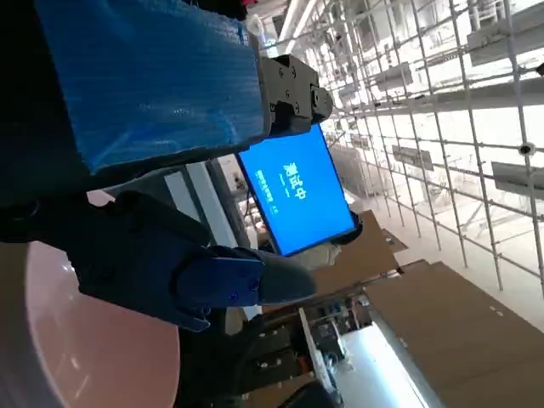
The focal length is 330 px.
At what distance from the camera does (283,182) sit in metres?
1.34

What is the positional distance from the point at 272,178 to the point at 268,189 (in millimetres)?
47

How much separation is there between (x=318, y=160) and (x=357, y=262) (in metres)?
2.72

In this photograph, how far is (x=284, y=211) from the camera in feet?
4.48

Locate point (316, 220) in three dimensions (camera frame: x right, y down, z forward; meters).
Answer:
(0.191, 0.060, 1.397)

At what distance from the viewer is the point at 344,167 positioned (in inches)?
248.79

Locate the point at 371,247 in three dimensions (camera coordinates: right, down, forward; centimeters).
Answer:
(115.9, 48.2, 385.6)

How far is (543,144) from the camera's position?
2.88 meters

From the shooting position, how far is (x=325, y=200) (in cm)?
138.8

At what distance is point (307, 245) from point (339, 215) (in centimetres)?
18.5

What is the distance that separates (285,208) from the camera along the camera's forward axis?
136.5cm

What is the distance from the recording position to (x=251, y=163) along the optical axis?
1308 millimetres

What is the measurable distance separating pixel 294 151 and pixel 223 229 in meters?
0.42

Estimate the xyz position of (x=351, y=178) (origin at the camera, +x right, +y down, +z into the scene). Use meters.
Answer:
(1.543, -0.521, 6.389)

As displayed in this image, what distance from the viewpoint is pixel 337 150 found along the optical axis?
20.537 ft

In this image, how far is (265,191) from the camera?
4.395ft

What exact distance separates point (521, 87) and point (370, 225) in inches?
75.61
